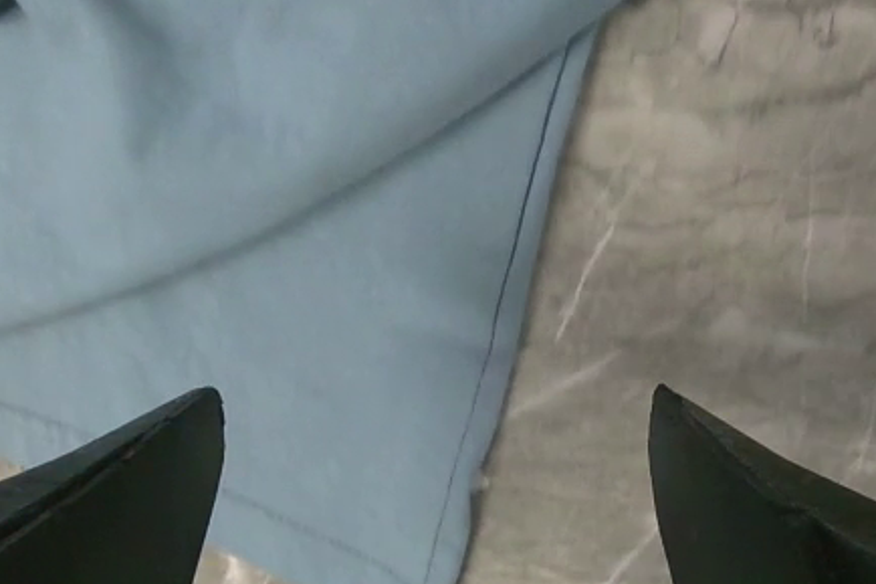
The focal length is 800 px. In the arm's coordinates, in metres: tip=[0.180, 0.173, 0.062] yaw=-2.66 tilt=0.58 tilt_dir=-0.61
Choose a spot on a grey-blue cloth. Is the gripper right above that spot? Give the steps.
Grey-blue cloth: at (172, 112)
Spot straight below the gripper: (502, 313)
Error right in the picture ~ -0.087 m
Error up in the picture ~ 0.045 m
Picture right, in the arm's axes = (cos(yaw), sin(yaw)) = (cos(-2.66), sin(-2.66)) = (-0.886, -0.463)
Picture up, in the arm's axes = (-sin(yaw), cos(yaw)) = (0.463, -0.886)
Move = error right * picture right + error up * picture up = -0.087 * (-0.886, -0.463) + 0.045 * (0.463, -0.886) = (0.098, 0.000) m
New position = tip + move = (0.180, 0.173) + (0.098, 0.000) = (0.278, 0.173) m
Distance to move = sqrt(0.098**2 + 0.000**2) = 0.098 m
Lined up (within 0.02 m)? 0.098 >= 0.02, so no
